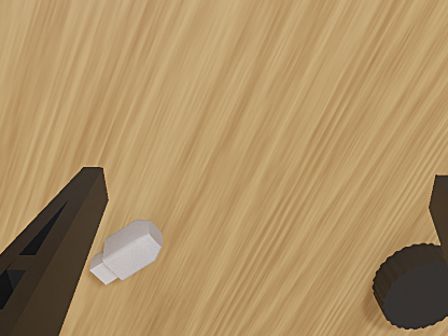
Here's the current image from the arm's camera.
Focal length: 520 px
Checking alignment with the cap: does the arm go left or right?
Right.
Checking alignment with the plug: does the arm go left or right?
Left.
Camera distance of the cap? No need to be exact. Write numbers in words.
Thirty centimetres.
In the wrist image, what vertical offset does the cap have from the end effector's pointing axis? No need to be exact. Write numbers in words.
Eighteen centimetres down.
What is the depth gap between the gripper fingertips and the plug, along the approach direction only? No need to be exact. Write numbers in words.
Ten centimetres.
